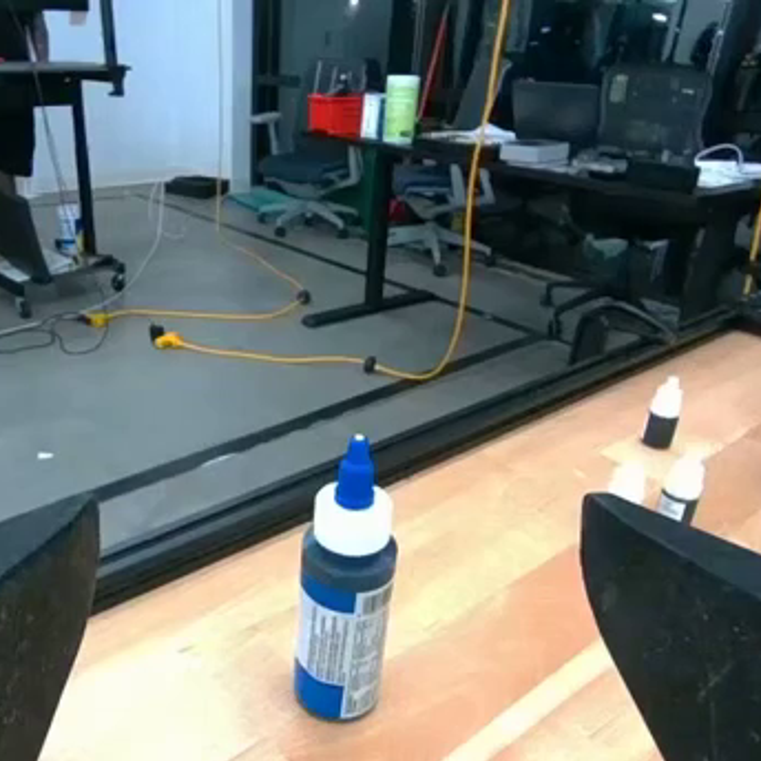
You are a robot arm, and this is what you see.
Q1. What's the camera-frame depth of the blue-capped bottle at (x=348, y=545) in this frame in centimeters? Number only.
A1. 24.4

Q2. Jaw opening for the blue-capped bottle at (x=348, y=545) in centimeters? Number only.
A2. 3.1

